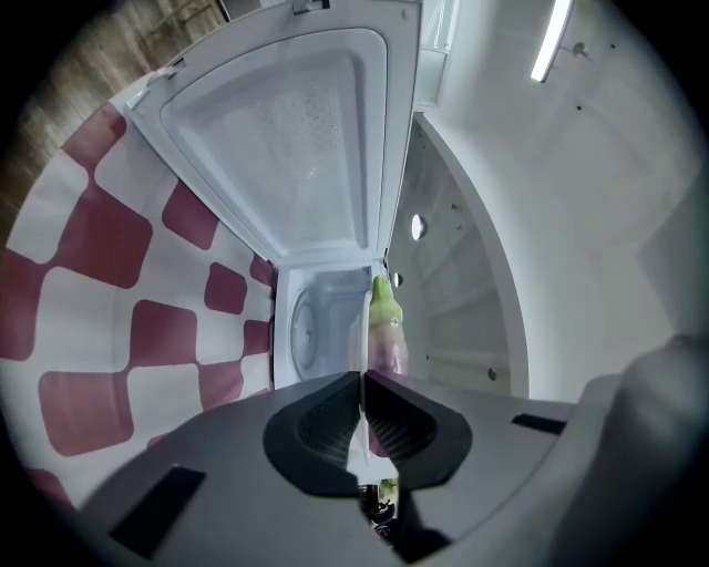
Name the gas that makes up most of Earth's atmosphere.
Nitrogen makes up most of Earth's atmosphere.
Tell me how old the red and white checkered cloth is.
I can't tell the cloth's age from the photo.
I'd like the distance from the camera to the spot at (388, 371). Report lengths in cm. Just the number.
11.7
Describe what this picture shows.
A wide-angle view from a gripper shows its dark fingers near a purple and green eggplant, with an open white lid or door, a red and white checkered cloth, and a curved white surface around it.
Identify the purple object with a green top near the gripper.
It looks like an eggplant, possibly a toy one.
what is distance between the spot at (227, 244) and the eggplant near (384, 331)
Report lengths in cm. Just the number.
26.2
